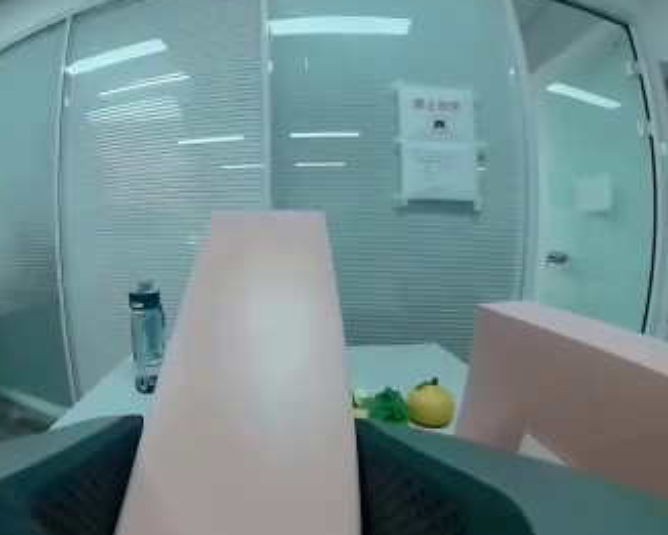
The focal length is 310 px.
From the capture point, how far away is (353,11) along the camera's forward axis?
3.818 ft

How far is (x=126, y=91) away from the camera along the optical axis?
1116 millimetres

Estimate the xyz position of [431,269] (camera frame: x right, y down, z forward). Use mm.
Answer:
(404, 8, 1320)

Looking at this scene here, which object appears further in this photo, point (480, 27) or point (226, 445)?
point (480, 27)

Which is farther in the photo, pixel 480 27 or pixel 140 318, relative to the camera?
pixel 480 27

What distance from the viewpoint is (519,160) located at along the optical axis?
1290 mm

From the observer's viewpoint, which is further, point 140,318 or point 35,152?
point 35,152

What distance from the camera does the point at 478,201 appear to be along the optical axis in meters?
1.291

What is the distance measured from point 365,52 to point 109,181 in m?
1.291

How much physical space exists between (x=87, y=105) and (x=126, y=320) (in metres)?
1.126

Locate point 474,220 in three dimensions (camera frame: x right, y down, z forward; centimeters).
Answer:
(58.9, -19.2, 130.7)

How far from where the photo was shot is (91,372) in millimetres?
1258

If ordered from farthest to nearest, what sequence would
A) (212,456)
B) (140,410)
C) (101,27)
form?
(101,27) > (140,410) > (212,456)

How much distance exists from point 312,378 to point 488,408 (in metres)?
0.191

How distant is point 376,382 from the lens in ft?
2.585

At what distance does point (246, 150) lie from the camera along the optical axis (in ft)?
3.921

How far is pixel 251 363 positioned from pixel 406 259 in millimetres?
1257

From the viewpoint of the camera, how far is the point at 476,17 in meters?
1.202

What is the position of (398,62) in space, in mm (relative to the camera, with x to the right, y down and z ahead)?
(311, -846, 1205)

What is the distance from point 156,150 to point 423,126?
113.9 centimetres

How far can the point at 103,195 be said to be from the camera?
116.4 centimetres

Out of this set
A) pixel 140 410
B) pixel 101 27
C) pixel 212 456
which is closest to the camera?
pixel 212 456

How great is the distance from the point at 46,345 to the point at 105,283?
63.1cm
